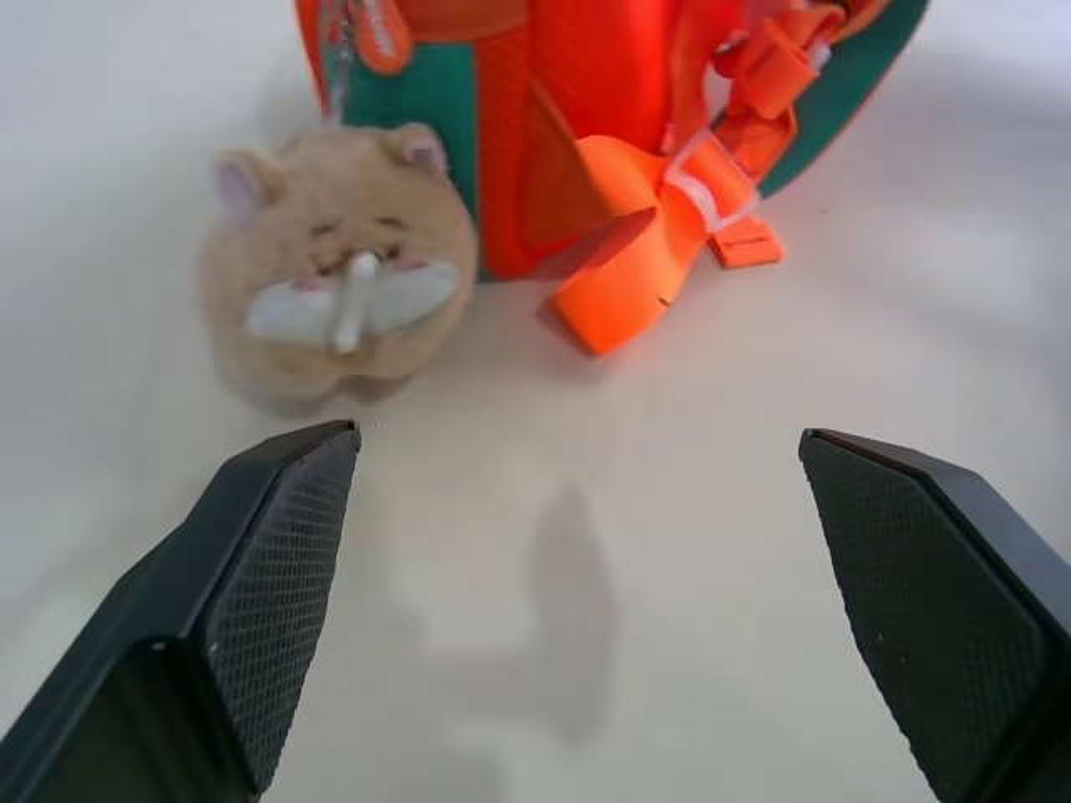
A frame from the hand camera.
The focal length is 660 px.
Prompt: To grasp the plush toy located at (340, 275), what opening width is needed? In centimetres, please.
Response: Best guess: 7.3 centimetres.

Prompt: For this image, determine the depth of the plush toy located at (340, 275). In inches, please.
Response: Maybe 6.5 inches.

